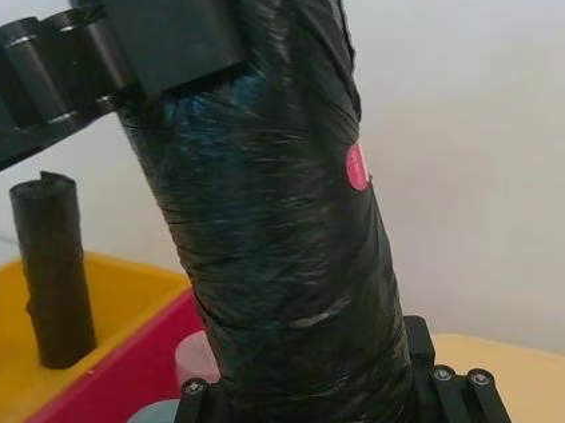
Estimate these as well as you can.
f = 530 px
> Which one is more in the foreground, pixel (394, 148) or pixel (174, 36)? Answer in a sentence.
The closer one is pixel (174, 36).
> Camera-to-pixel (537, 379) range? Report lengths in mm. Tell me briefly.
Approximately 372 millimetres.
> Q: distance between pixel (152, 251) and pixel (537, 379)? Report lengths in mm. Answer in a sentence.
It comes to 427 millimetres.
